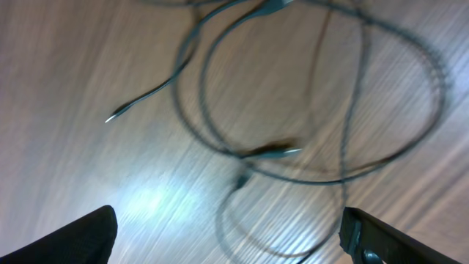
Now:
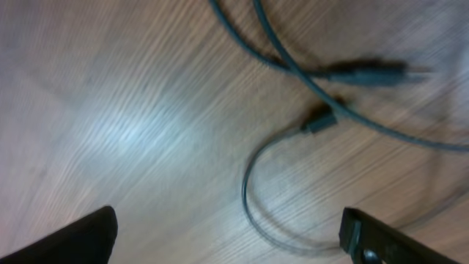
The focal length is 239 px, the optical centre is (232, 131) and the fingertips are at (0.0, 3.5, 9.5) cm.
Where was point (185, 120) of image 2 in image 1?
[186, 189]
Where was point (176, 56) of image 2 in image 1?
[176, 155]
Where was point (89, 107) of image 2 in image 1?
[130, 189]
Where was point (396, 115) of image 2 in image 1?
[295, 172]
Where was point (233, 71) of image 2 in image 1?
[206, 160]
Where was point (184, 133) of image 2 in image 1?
[186, 196]
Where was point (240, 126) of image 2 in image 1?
[217, 188]
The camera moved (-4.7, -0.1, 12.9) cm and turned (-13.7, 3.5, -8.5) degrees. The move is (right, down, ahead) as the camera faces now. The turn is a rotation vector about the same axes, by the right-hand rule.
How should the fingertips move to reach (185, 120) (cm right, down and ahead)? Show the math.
In image 1: (186, 189)
Lens distortion: small, but there's too little parallax to triangulate reliably
Estimated depth ≈ 17.2 cm
Right of the camera = (x - centre x) · depth / focal length = (185 - 232) · 17.2 / 239 = -3.4 cm
Down from the camera = (y - centre y) · depth / focal length = (120 - 131) · 17.2 / 239 = -0.8 cm
Offset = (right, down, depth) - fingertips = (-3.4, -0.8, 17.2) - (0.0, 3.5, 9.5) = (-3.4, -4.3, 7.7) cm
Would the fingertips close on that exact spot? no
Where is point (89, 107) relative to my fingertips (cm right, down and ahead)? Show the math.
In image 1: (130, 189)
Lens distortion: small, but there's too little parallax to triangulate reliably
Estimated depth ≈ 18.2 cm
Right of the camera = (x - centre x) · depth / focal length = (89 - 232) · 18.2 / 239 = -10.9 cm
Down from the camera = (y - centre y) · depth / focal length = (107 - 131) · 18.2 / 239 = -1.8 cm
Offset = (right, down, depth) - fingertips = (-10.9, -1.8, 18.2) - (0.0, 3.5, 9.5) = (-10.9, -5.3, 8.7) cm
Would the fingertips close on that exact spot? no
